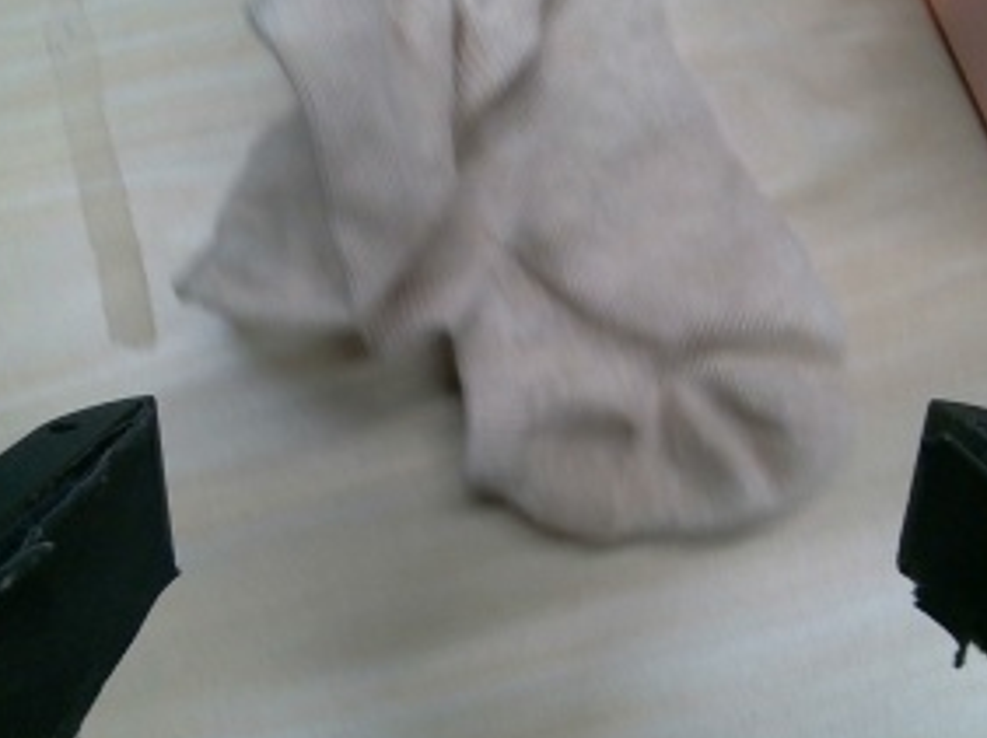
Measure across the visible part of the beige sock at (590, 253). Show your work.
Real span: about 12.4 cm
Endpoints: (201, 253), (803, 253)
Span in the image = 803 - 201 = 602 px
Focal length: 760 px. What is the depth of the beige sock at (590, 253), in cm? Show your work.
Distance = focal length * real span / span in the image = 760 * 12.4 / 602 = 15.7 cm
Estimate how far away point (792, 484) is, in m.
0.147
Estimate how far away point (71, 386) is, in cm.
15.1
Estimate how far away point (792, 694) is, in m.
0.142
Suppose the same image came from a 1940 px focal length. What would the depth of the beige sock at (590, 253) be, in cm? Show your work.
Distance = focal length * real span / span in the image = 1940 * 12.4 / 602 = 40.0 cm
